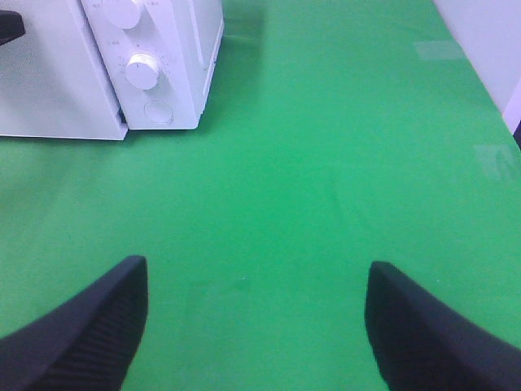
sideways and up-down end effector shift to the round button near (124, 14) - 12.8 cm left; 8.1 cm up
the round button near (124, 14) forward separation from fingertips along the gripper's pointing direction - 33.7 cm
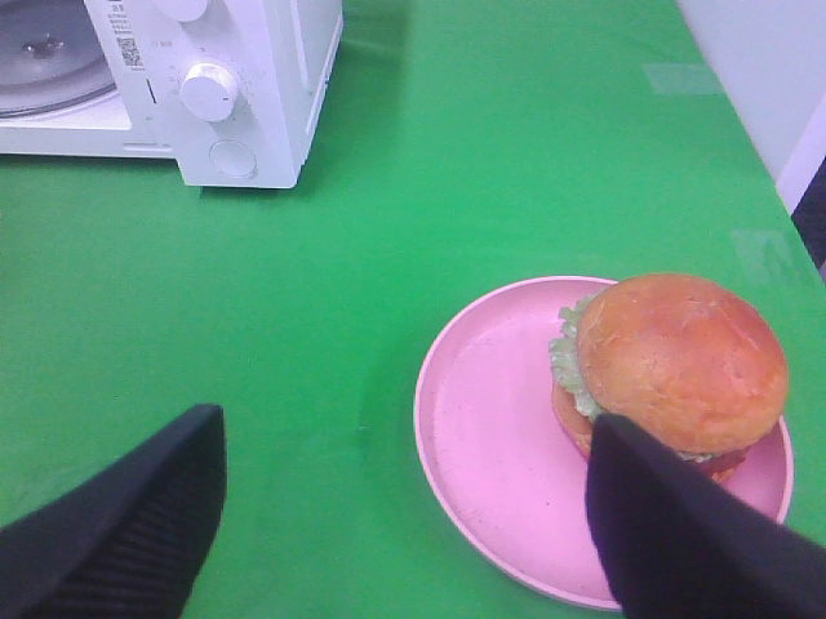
sideways and up-down end effector shift to the pink plate near (503, 470) - 5.5 cm right; 15.3 cm down
the round button near (230, 155) forward separation from fingertips along the gripper's pointing direction - 40.2 cm
